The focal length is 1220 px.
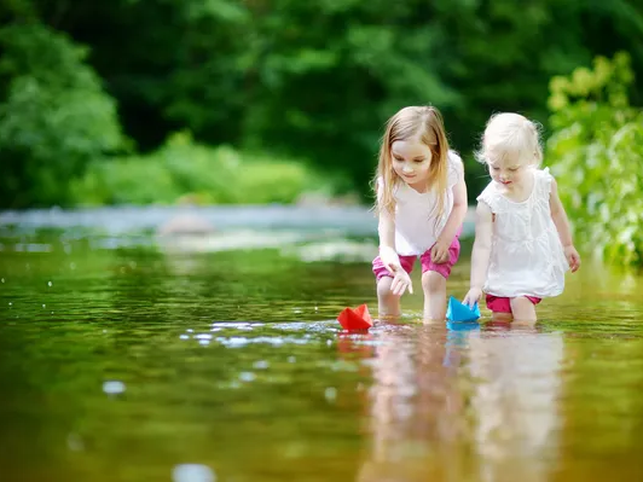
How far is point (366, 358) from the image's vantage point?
4.17 meters

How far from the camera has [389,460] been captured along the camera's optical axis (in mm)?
2634

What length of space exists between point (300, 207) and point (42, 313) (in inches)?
902

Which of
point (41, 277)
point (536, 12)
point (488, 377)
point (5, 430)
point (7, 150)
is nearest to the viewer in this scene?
point (5, 430)

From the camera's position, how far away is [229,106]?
36802 millimetres

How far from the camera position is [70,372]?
3.87 metres

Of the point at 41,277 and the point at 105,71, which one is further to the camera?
the point at 105,71

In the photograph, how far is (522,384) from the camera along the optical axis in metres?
3.60

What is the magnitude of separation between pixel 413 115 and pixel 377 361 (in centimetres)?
180

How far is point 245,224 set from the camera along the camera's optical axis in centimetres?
1957

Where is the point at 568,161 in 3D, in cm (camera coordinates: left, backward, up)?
(-233, -1145, 75)

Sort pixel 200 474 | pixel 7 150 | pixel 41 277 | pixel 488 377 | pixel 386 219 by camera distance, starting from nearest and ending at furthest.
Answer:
1. pixel 200 474
2. pixel 488 377
3. pixel 386 219
4. pixel 41 277
5. pixel 7 150

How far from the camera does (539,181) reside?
5821 mm

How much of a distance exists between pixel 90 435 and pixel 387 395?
0.90m

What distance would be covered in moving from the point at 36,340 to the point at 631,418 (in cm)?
249

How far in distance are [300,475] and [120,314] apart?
10.8 ft

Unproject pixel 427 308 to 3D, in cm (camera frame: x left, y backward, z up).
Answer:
(-50, -571, -32)

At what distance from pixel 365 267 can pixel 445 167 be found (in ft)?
12.6

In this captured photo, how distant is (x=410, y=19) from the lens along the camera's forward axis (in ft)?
116

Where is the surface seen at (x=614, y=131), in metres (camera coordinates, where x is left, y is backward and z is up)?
(-2.72, -11.28, 1.02)

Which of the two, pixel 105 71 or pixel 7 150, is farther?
pixel 105 71

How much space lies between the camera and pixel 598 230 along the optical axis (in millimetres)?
10616

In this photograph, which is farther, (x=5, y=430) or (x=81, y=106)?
(x=81, y=106)
